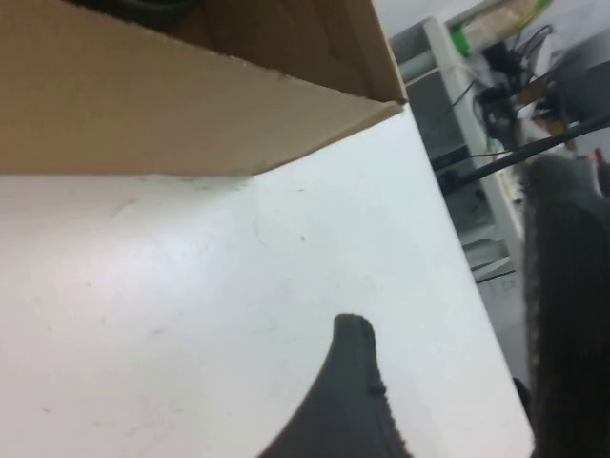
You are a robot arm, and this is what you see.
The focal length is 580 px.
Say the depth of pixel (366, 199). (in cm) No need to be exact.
I'd estimate 59cm.
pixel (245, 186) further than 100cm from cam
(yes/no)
No.
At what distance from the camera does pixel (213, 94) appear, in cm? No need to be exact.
Somewhere near 24cm.
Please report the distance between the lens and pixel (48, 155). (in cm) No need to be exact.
Somewhere near 25cm.
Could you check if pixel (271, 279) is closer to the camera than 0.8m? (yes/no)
Yes.
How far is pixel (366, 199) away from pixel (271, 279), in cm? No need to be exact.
It's about 22cm.
